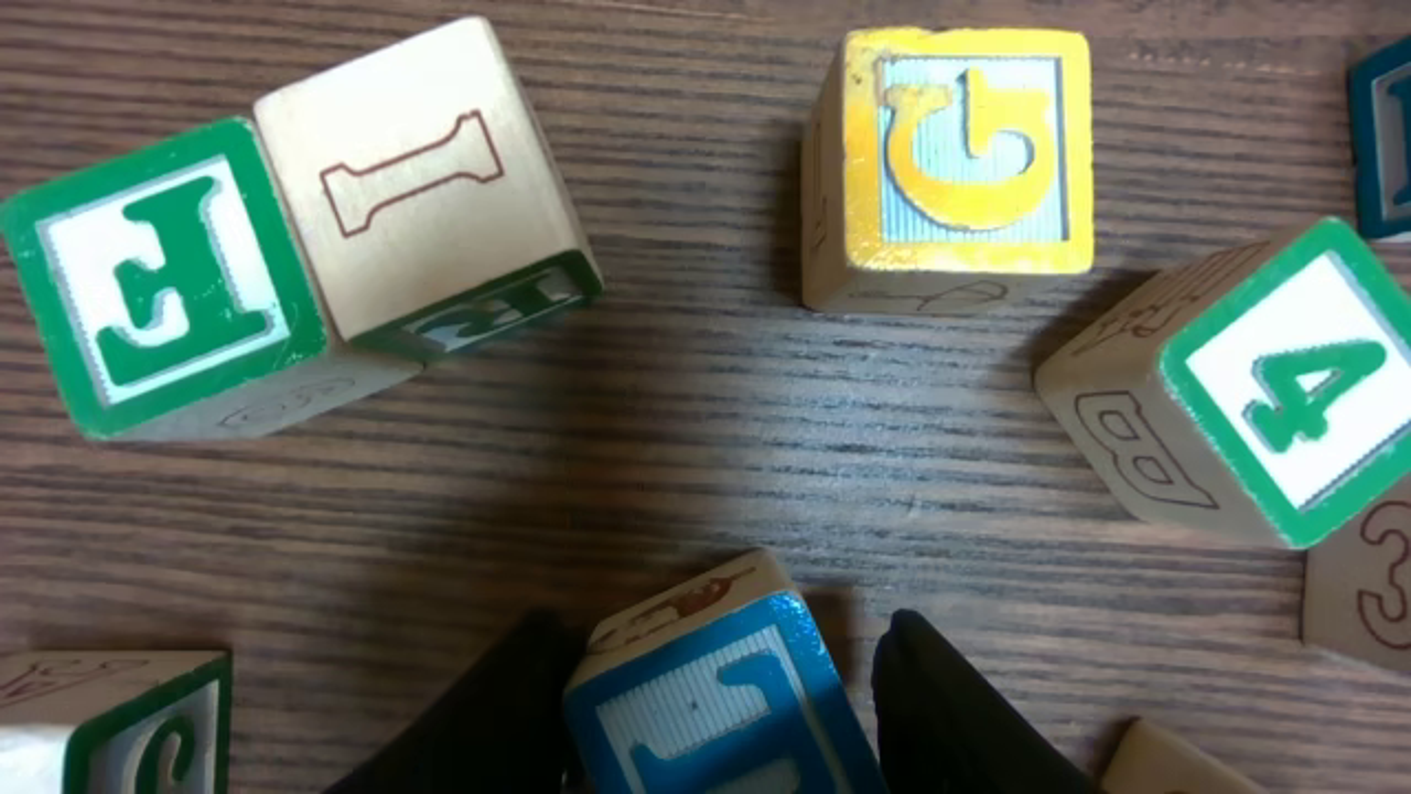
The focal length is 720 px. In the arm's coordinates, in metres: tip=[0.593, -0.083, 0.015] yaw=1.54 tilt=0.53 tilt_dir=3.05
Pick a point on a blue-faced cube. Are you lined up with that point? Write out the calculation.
Blue-faced cube: at (1379, 80)
Where the gripper would land: (700, 652)
Error right in the picture ~ 0.106 m
Error up in the picture ~ 0.085 m
Picture right, in the arm's axes = (cos(yaw), sin(yaw)) = (cos(1.54), sin(1.54)) = (0.031, 1.000)
Picture up, in the arm's axes = (-sin(yaw), cos(yaw)) = (-1.000, 0.031)
Move = error right * picture right + error up * picture up = 0.106 * (0.031, 1.000) + 0.085 * (-1.000, 0.031) = (-0.082, 0.109) m
New position = tip + move = (0.593, -0.083) + (-0.082, 0.109) = (0.511, 0.026) m
Distance to move = sqrt((-0.082)**2 + 0.109**2) = 0.136 m
Lined up (within 0.02 m)? 0.136 >= 0.02, so no
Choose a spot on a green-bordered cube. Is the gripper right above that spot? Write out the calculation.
Green-bordered cube: at (115, 715)
Where the gripper would land: (700, 652)
Error right in the picture ~ -0.072 m
Error up in the picture ~ -0.006 m
Picture right, in the arm's axes = (cos(yaw), sin(yaw)) = (cos(1.54), sin(1.54)) = (0.031, 1.000)
Picture up, in the arm's axes = (-sin(yaw), cos(yaw)) = (-1.000, 0.031)
Move = error right * picture right + error up * picture up = -0.072 * (0.031, 1.000) + (-0.006) * (-1.000, 0.031) = (0.004, -0.072) m
New position = tip + move = (0.593, -0.083) + (0.004, -0.072) = (0.597, -0.155) m
Distance to move = sqrt(0.004**2 + (-0.072)**2) = 0.072 m
Lined up (within 0.02 m)? 0.072 >= 0.02, so no
